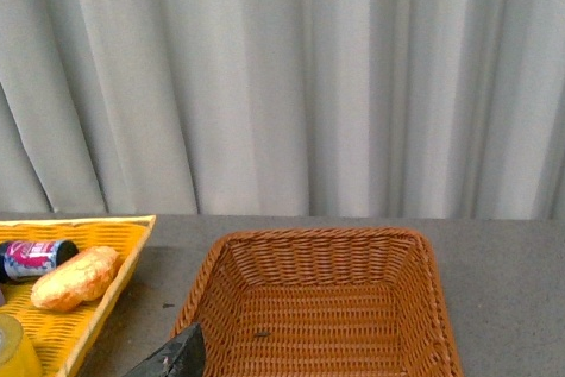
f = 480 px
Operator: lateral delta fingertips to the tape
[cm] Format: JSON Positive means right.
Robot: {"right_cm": -29.6}
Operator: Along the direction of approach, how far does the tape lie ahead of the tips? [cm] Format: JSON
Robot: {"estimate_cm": 20.4}
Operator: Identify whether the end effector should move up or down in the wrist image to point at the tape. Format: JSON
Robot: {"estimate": "down"}
